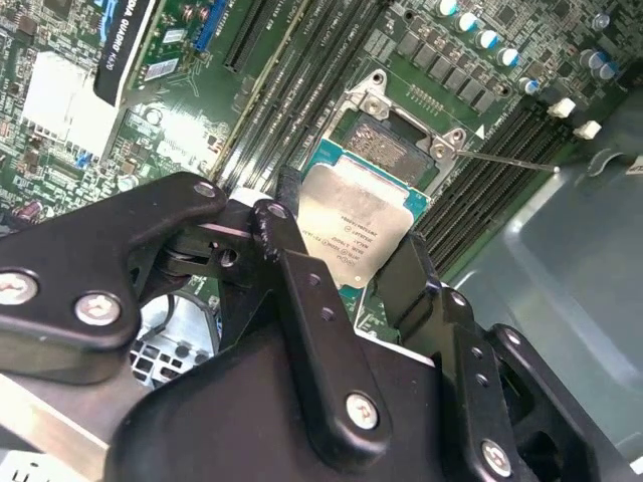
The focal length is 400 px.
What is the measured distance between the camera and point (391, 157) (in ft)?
0.749

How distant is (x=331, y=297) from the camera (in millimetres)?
83

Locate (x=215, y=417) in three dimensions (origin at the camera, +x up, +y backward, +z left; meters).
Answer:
(-0.026, -0.057, 0.015)

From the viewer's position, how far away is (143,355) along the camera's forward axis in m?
0.300

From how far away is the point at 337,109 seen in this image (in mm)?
218

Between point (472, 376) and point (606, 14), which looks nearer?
point (472, 376)

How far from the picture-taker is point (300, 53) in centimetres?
20.5

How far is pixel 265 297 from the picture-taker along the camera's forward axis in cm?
8.9

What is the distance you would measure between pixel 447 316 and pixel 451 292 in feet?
0.057

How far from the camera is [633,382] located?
0.475 feet

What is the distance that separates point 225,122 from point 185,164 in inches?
1.43

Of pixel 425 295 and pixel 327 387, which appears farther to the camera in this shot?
pixel 425 295

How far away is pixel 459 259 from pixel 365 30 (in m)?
0.152

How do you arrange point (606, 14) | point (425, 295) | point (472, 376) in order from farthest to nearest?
point (606, 14)
point (425, 295)
point (472, 376)

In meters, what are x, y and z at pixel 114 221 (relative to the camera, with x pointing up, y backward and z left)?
(0.003, -0.078, 0.041)

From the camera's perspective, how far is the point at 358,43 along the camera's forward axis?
0.203 meters
